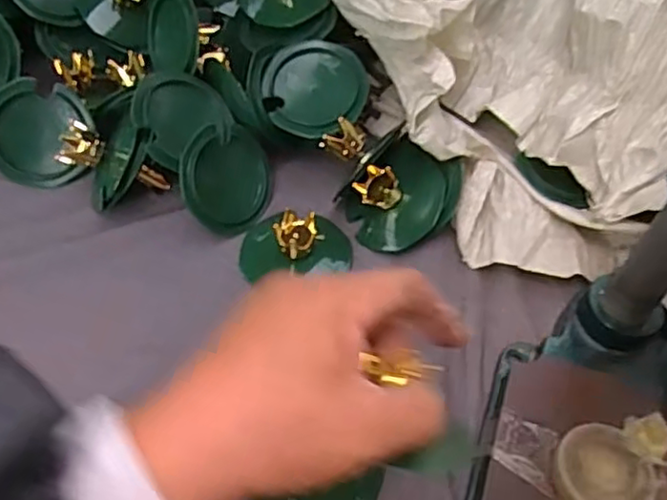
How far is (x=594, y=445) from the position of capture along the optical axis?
339 millimetres

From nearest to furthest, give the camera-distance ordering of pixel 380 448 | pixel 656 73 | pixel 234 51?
1. pixel 380 448
2. pixel 656 73
3. pixel 234 51

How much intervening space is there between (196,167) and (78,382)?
6.05 inches

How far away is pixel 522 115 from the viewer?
0.490m

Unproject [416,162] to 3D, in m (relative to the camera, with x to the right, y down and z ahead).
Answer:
(0.058, -0.061, 0.456)

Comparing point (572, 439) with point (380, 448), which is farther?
point (572, 439)

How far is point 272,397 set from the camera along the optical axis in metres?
0.221

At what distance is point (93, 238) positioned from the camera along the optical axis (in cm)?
45.5

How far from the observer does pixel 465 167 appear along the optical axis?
45.4cm

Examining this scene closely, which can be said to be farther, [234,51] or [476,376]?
[234,51]

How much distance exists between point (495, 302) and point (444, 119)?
132 mm

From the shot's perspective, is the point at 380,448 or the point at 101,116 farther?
the point at 101,116

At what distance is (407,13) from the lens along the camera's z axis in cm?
43.4

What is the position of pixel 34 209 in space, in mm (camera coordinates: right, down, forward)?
(-213, -29, 466)

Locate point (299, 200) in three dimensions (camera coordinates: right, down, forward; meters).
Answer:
(-0.026, -0.037, 0.491)

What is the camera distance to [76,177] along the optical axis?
1.565 feet

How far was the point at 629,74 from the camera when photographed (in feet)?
1.466

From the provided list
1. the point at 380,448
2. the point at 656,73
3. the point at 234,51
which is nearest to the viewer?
the point at 380,448

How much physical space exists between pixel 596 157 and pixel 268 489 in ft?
1.167

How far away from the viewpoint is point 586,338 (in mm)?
402

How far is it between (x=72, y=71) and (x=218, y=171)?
0.156 meters

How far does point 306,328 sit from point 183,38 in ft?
1.018

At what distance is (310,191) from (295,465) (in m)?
0.304
